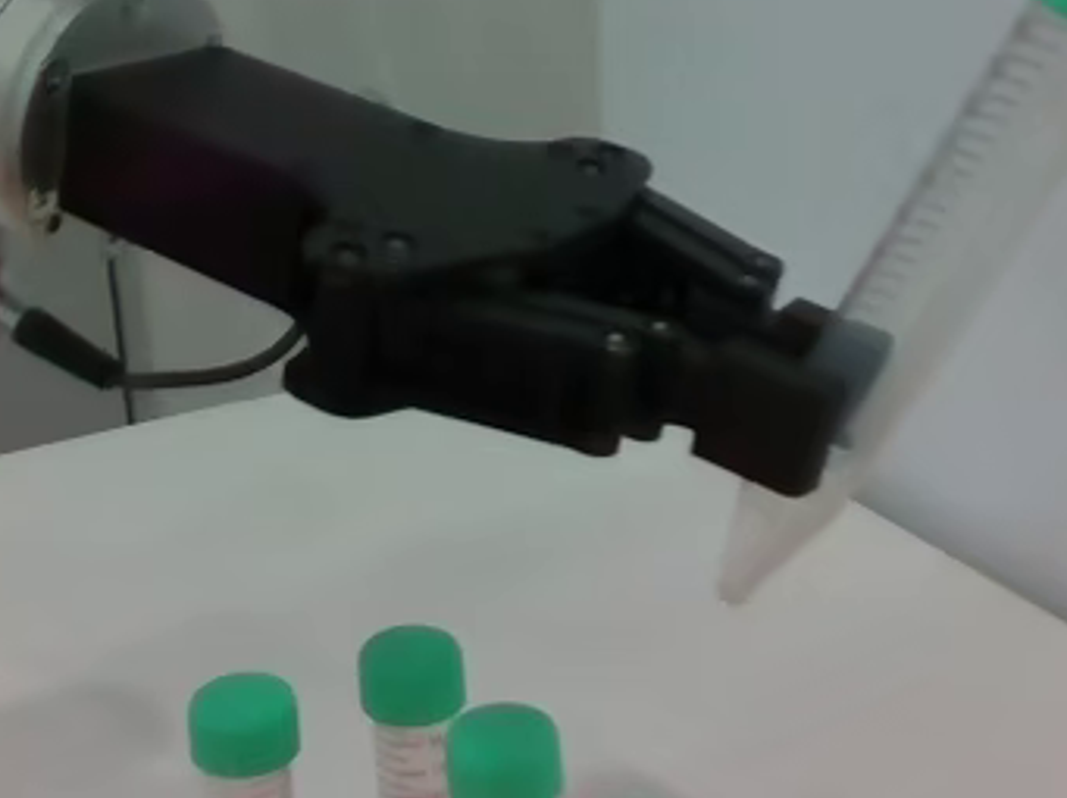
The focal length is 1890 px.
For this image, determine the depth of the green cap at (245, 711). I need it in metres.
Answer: Depth: 0.30 metres.
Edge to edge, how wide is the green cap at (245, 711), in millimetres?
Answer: I'd estimate 17 millimetres.
